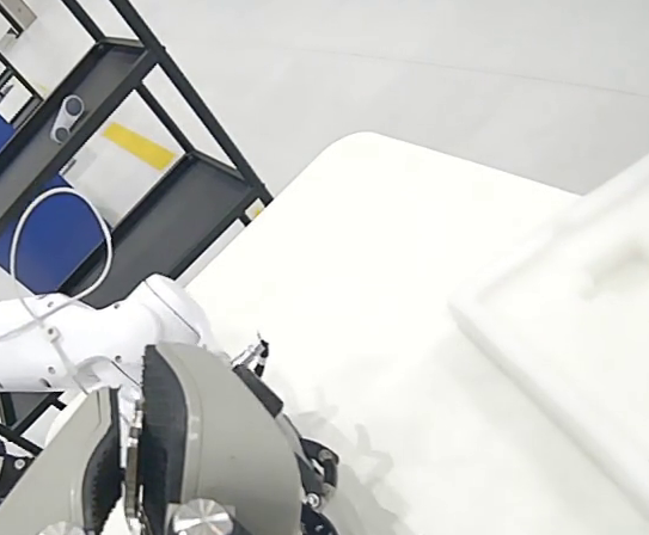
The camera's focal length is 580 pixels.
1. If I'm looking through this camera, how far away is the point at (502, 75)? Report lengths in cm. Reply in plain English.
In this image, the depth of the point at (502, 75) is roughly 175.2 centimeters.
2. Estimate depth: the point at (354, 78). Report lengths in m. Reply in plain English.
The point at (354, 78) lies at roughly 2.121 meters from the camera.
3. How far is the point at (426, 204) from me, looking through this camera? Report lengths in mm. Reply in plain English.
In camera coordinates, the point at (426, 204) has a depth of 680 millimeters.
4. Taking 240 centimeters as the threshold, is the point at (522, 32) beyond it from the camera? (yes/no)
no
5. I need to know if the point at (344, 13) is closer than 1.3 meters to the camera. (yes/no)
no
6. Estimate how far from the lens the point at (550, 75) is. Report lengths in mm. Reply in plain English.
The estimated depth of the point at (550, 75) from the camera is 1665 millimeters.
